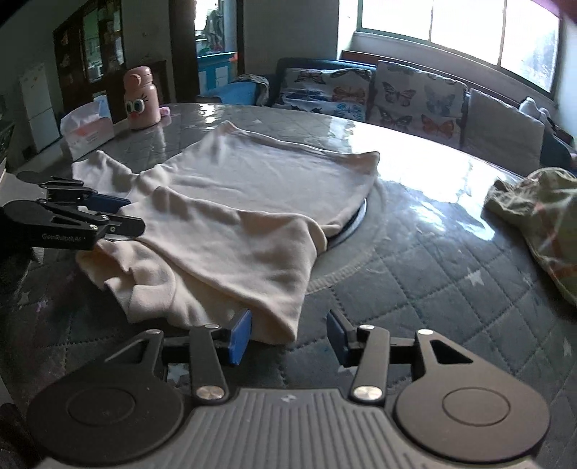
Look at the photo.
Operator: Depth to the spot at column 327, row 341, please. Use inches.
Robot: 6.9 inches
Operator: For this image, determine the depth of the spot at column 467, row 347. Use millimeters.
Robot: 163 millimeters
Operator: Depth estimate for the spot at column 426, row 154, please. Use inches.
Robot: 16.4 inches
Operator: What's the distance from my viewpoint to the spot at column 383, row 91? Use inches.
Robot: 54.4 inches
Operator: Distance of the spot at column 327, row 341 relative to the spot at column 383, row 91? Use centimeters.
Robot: 169.7 centimeters
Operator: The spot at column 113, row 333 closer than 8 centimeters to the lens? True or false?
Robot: false
